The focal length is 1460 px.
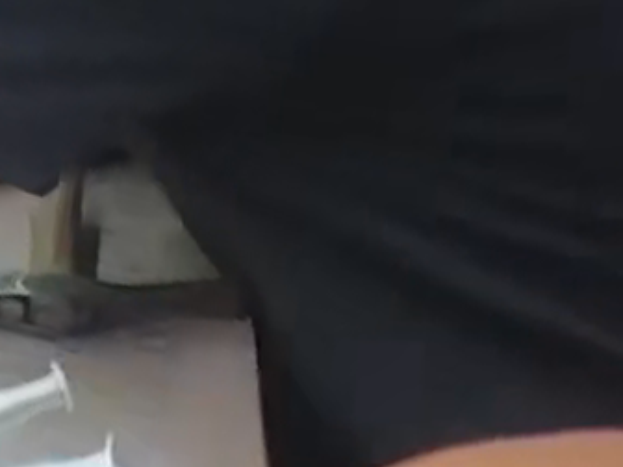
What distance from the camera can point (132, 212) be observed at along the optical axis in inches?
29.86

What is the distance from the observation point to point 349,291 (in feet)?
2.124

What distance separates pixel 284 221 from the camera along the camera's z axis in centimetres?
62.9

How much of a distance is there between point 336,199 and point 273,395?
9.8 centimetres

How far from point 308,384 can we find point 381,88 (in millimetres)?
140

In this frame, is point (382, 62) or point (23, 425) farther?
point (382, 62)

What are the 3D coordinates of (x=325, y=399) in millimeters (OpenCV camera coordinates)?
(6, 76, 670)

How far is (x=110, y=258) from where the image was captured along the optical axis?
2.650 feet

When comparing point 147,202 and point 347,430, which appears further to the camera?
point 147,202

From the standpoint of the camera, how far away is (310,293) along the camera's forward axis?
25.43 inches

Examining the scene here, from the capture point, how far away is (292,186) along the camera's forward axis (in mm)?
626

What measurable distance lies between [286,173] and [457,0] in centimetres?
10.7

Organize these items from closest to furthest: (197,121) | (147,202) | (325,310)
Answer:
(197,121)
(325,310)
(147,202)

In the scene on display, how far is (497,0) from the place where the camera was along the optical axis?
56.6 cm

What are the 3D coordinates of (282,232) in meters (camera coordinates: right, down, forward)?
(-0.013, 0.000, 0.631)

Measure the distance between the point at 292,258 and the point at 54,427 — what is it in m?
0.225

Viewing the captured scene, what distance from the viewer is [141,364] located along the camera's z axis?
616mm

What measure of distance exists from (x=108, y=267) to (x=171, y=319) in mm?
180

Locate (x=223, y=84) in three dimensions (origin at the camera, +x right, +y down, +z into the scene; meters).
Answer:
(-0.036, -0.061, 0.596)

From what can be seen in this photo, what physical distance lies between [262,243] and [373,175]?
0.056 m

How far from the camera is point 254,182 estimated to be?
61.7 centimetres

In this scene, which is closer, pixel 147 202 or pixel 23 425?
pixel 23 425

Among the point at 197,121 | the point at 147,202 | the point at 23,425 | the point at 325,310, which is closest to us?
the point at 23,425
